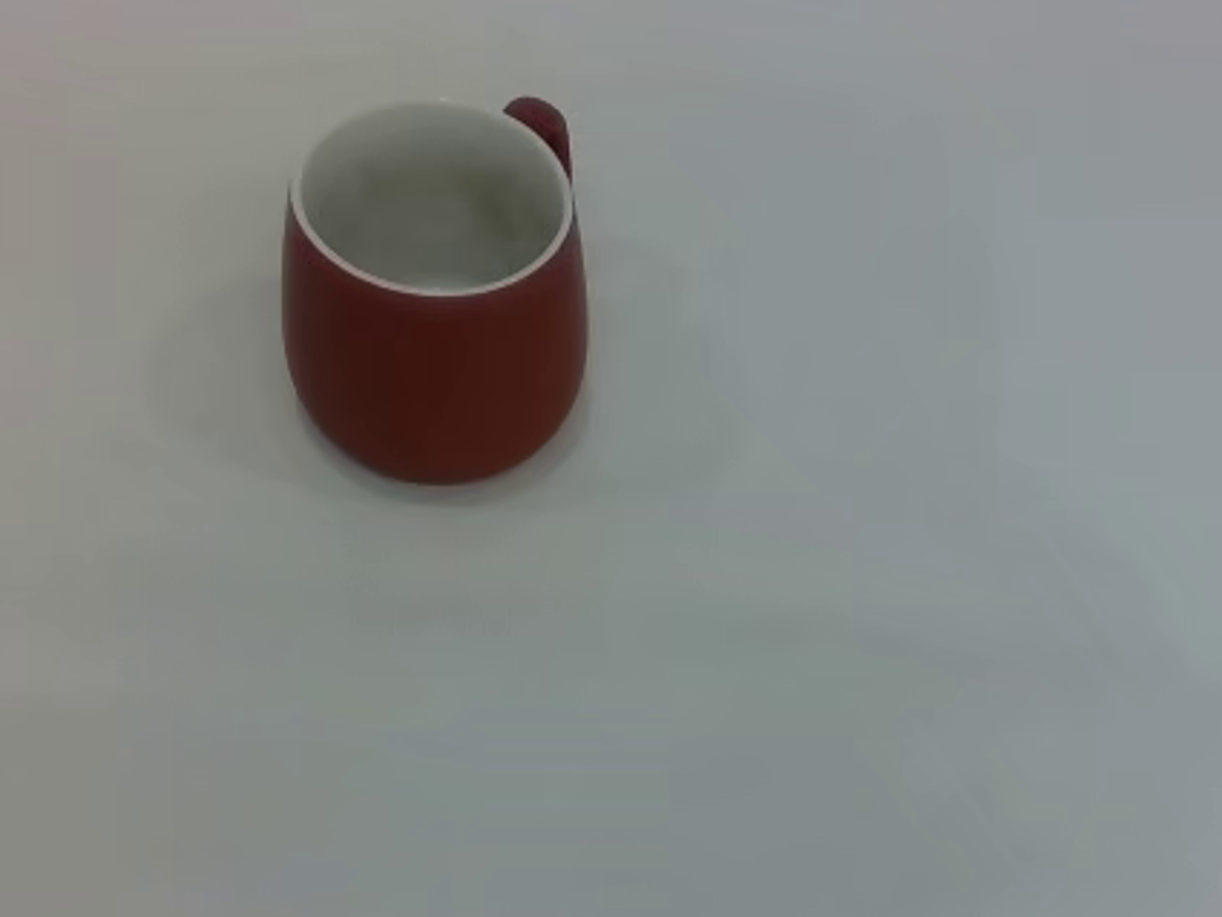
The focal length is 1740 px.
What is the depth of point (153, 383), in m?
0.567
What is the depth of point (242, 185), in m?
0.610
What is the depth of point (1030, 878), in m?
0.503
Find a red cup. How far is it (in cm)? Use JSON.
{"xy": [435, 306], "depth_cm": 49.0}
